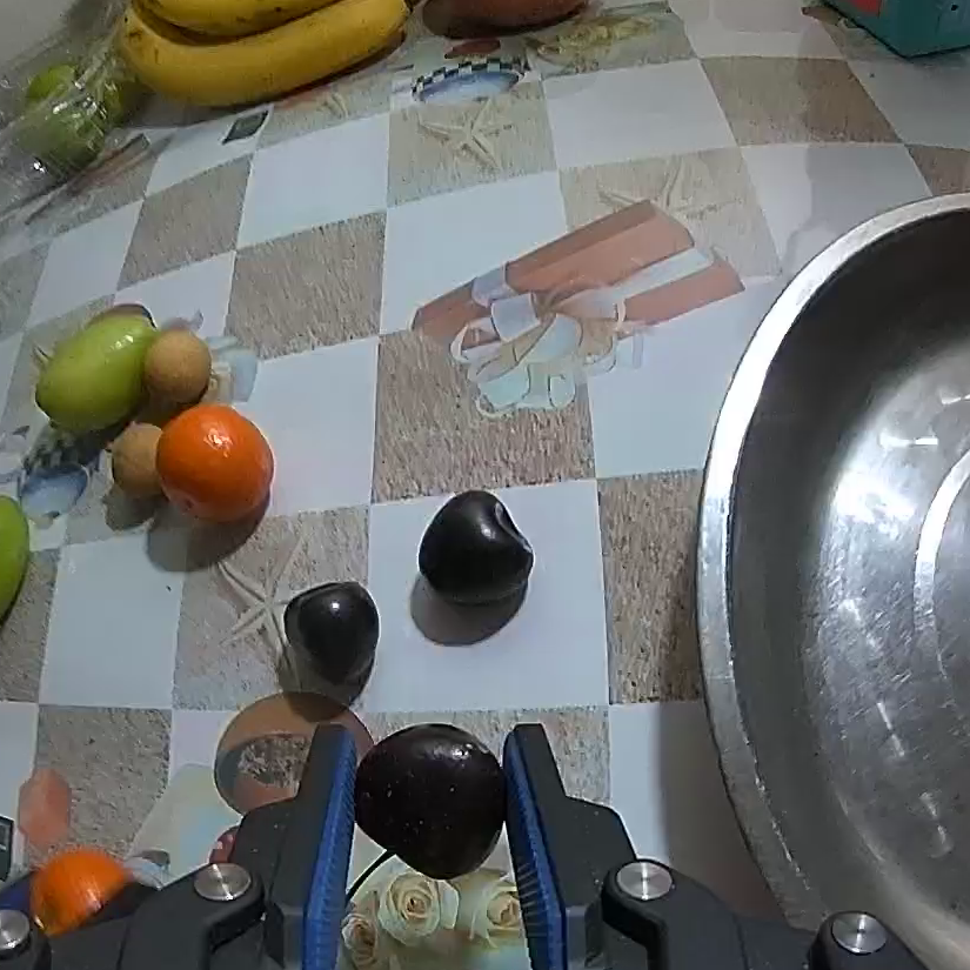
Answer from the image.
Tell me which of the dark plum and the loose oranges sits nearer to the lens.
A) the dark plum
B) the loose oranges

A

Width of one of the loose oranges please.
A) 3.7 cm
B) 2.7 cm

A

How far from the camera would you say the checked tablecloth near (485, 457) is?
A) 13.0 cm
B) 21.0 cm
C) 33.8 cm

B

